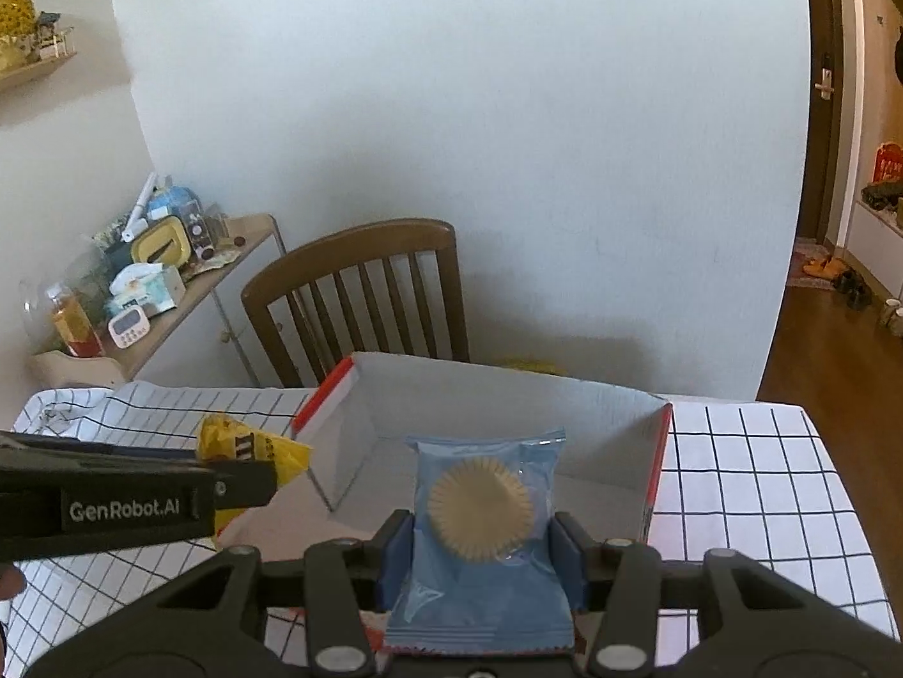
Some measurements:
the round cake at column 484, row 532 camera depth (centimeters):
12.7
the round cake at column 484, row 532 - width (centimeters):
2.8
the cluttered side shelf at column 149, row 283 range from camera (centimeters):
71.9
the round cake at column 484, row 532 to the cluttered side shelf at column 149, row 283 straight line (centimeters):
91.3
